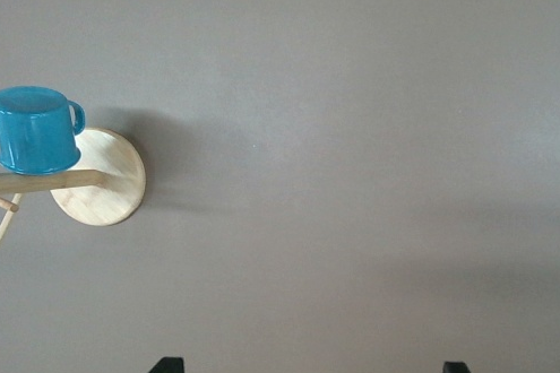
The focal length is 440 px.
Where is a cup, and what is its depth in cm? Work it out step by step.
Pixel: (35, 126)
Edge pixels: (37, 87), (37, 174)
Apparent size = 174 - 87 = 87 px
Real size ≈ 8.9 cm
Depth = focal length * real size / apparent size = 440 * 8.9 / 87 = 45.0 cm
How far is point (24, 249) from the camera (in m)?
0.611
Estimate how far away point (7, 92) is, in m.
0.430
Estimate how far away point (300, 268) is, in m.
0.600
